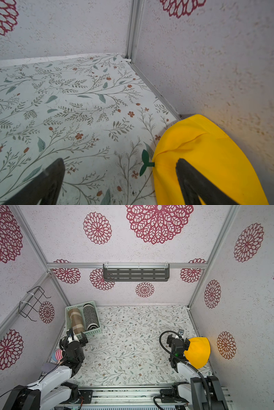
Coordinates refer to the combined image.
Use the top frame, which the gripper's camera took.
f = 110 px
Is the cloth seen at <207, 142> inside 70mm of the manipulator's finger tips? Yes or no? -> No.
